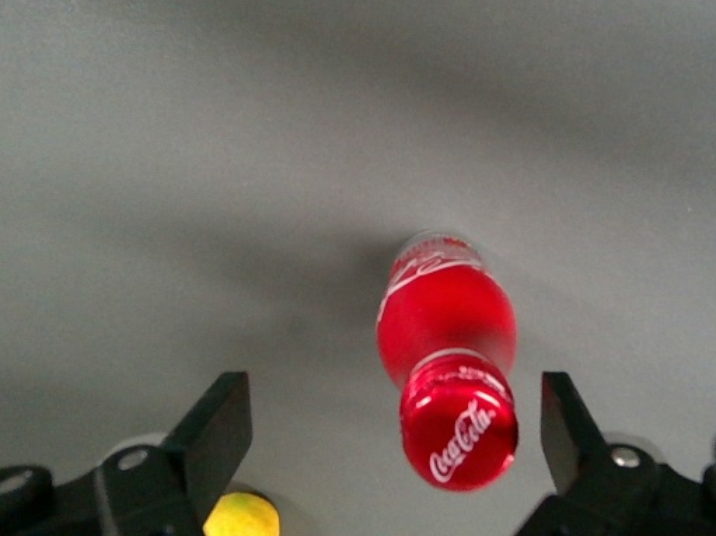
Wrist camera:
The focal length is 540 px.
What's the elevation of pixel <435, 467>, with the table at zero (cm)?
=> 17.8
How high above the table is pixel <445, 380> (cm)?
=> 17.6
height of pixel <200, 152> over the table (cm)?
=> 0.0
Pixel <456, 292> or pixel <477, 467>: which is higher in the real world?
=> pixel <477, 467>
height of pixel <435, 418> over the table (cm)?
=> 17.9
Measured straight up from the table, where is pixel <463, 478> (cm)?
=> 17.9
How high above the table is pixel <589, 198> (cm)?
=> 0.0
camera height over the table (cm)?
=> 29.1
